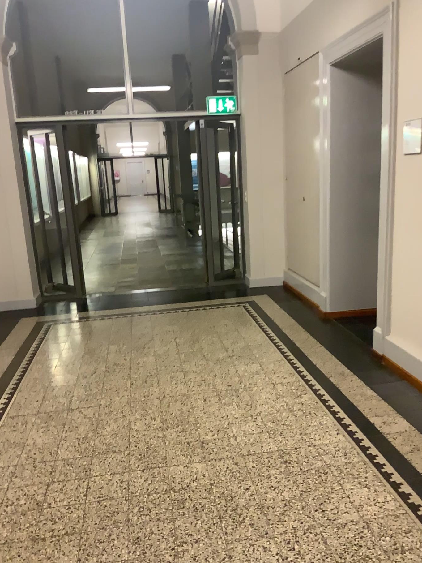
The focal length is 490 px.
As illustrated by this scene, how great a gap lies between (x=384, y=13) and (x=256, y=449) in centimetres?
298

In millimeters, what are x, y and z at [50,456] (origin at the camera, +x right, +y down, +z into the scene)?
(-879, 958, 2715)

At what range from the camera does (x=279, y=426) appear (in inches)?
114

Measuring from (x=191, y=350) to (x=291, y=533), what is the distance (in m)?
2.26

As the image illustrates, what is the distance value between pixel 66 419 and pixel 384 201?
2.57 meters

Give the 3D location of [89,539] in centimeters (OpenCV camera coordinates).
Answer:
(-51, 109, 209)

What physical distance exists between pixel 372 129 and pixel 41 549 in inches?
166

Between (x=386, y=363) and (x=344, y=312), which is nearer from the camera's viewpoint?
(x=386, y=363)

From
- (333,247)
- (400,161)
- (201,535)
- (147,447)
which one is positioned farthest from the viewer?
(333,247)

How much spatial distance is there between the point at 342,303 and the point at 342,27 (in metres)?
2.46

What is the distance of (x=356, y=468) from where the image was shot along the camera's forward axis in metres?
2.47

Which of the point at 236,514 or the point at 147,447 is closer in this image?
the point at 236,514

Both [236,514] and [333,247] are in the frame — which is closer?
[236,514]

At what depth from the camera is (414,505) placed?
7.13 feet

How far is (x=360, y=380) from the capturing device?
3429 millimetres

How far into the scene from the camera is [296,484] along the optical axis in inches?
93.2

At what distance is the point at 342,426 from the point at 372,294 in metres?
2.36

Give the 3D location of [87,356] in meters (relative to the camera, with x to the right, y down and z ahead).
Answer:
(-1.04, 0.63, 4.15)

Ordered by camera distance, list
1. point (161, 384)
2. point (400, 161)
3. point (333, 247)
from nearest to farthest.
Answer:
point (400, 161) < point (161, 384) < point (333, 247)

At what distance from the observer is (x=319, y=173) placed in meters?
4.64

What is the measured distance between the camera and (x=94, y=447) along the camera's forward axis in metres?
2.78

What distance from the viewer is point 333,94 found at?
14.4ft

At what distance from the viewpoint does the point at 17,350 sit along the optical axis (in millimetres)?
4381
